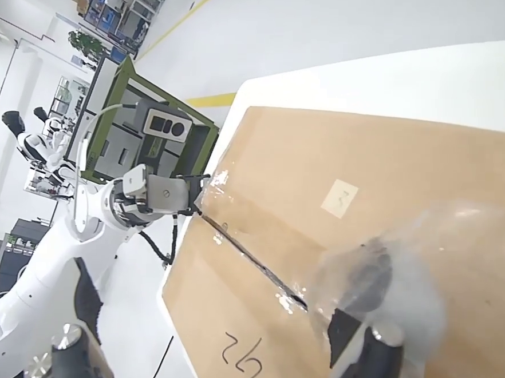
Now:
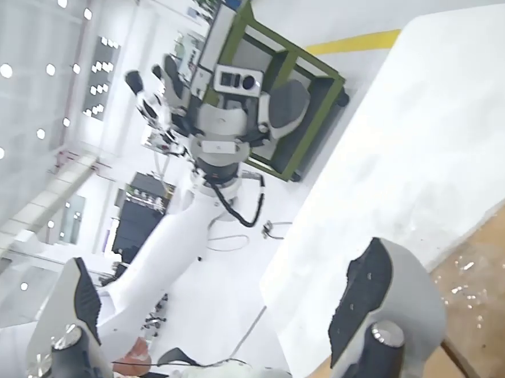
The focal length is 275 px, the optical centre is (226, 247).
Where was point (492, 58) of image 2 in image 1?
[285, 106]
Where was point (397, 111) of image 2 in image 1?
hidden
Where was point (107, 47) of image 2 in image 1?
out of view
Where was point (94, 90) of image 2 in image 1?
out of view
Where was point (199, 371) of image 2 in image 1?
out of view
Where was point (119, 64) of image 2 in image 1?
out of view
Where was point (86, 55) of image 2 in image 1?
out of view
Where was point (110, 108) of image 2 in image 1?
out of view
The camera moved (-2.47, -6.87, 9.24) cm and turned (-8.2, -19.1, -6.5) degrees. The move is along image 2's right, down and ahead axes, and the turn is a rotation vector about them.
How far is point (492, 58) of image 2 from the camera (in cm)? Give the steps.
Same point in image 1: (285, 106)
Lens distortion: too large to triangulate
Depth ≈ 26.5 cm
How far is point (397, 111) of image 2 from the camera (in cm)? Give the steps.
Same point in image 1: hidden, so can't triangulate
Depth ≈ 38.6 cm
